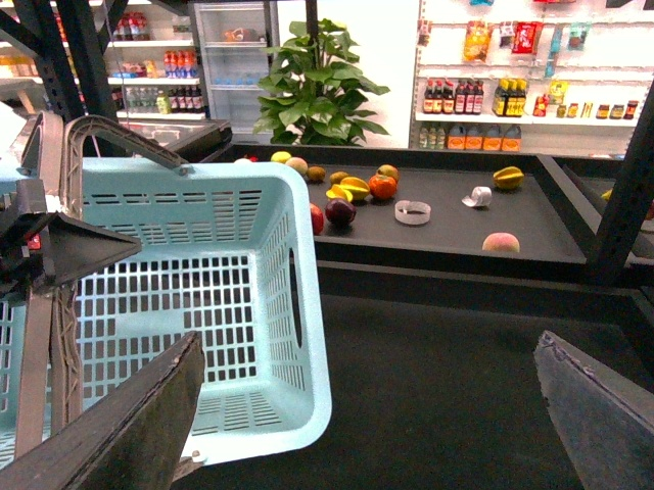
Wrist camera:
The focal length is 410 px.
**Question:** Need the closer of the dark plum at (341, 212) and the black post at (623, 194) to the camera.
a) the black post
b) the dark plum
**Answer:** a

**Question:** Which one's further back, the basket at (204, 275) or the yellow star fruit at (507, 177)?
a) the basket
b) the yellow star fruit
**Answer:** b

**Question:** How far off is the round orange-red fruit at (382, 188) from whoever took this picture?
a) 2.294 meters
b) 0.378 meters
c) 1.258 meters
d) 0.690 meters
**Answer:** c

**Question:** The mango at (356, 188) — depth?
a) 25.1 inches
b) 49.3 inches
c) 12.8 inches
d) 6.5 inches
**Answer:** b

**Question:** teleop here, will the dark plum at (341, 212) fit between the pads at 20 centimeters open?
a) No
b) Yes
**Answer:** b

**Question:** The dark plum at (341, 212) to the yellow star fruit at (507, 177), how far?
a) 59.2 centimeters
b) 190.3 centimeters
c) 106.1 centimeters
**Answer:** a

